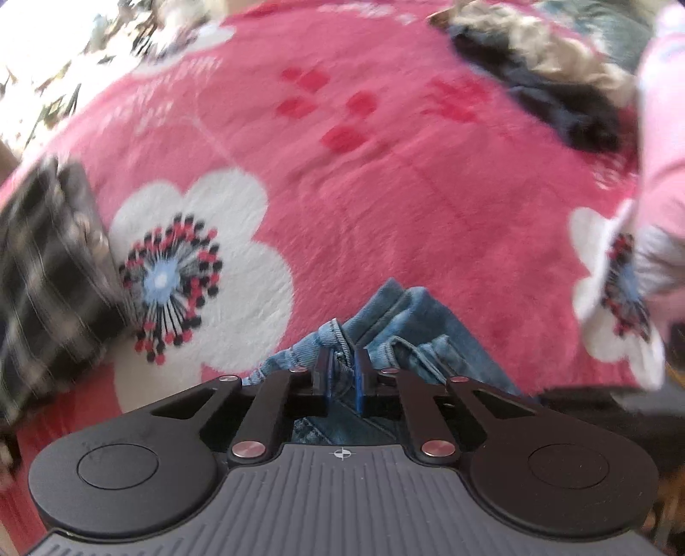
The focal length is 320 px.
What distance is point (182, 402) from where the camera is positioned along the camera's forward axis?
0.078 meters

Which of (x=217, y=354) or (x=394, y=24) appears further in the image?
(x=394, y=24)

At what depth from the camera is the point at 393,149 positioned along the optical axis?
0.311 meters

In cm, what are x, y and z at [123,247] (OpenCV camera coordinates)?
(-23.1, -3.4, 27.5)

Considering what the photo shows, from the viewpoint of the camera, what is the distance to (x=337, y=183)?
0.965ft

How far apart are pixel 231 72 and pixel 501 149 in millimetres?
384

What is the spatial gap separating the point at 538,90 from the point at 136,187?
0.523m

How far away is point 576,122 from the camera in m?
0.297

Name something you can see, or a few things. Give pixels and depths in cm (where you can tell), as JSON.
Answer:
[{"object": "folded plaid garment", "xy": [39, 274]}, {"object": "pink floral blanket", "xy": [385, 180], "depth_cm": 29.4}, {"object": "blue jeans", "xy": [411, 325], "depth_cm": 20.5}]

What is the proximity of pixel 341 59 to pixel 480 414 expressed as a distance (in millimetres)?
475

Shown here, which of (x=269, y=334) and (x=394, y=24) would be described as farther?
(x=394, y=24)

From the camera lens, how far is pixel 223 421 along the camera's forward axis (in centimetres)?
7.6

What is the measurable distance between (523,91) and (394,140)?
0.719 ft

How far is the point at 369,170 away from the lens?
299 mm

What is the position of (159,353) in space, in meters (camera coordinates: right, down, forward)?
(-0.156, 0.062, 0.234)

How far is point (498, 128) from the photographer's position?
1.078 feet

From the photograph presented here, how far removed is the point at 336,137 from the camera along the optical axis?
0.319m

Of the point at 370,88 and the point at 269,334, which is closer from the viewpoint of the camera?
the point at 269,334
